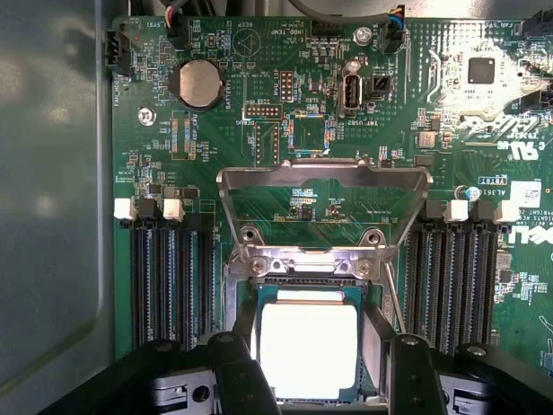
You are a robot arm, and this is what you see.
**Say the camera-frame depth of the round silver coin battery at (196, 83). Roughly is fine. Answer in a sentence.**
From where the picture was taken, the round silver coin battery at (196, 83) is about 15 cm away.

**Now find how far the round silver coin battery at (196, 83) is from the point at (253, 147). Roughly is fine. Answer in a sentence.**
The direct distance between the point at (253, 147) and the round silver coin battery at (196, 83) works out to 4 cm.

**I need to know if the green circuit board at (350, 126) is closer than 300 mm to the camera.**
yes

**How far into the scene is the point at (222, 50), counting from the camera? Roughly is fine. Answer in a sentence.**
The point at (222, 50) sits 15 cm from the camera.

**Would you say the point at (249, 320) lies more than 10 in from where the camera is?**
no

